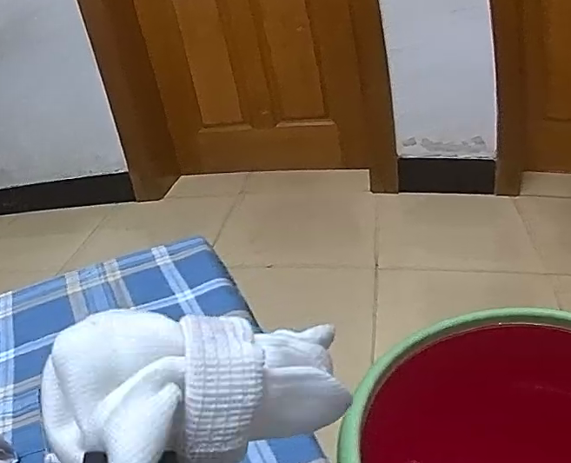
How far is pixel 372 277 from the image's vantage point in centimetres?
140.7

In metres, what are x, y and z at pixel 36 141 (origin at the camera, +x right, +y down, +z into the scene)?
(-0.960, -0.389, 1.945)

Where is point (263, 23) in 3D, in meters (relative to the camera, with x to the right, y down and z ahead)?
(-0.037, -0.747, 1.833)

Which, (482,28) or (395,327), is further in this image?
(482,28)

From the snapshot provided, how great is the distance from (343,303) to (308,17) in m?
1.043

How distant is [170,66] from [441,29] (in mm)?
1005

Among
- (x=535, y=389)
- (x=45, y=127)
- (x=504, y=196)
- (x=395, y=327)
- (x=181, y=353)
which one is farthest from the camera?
(x=45, y=127)

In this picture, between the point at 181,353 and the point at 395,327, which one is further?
the point at 395,327

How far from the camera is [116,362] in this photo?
11.3 centimetres

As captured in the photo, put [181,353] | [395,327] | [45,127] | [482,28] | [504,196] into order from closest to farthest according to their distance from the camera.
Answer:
1. [181,353]
2. [395,327]
3. [482,28]
4. [504,196]
5. [45,127]

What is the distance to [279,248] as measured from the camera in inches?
62.26

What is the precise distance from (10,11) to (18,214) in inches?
35.39

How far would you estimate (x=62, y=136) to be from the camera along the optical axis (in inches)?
76.10

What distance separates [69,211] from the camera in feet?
6.704

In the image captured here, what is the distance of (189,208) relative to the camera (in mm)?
1890

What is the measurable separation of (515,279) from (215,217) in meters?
0.986

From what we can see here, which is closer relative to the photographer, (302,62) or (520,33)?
(520,33)

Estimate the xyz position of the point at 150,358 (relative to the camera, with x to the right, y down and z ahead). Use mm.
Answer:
(-30, 29, 116)

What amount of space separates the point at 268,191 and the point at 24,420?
166.0cm

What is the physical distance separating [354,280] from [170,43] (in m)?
1.133

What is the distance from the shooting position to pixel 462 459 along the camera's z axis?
1.511ft

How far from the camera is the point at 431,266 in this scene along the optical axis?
4.697ft

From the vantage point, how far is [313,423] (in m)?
0.141
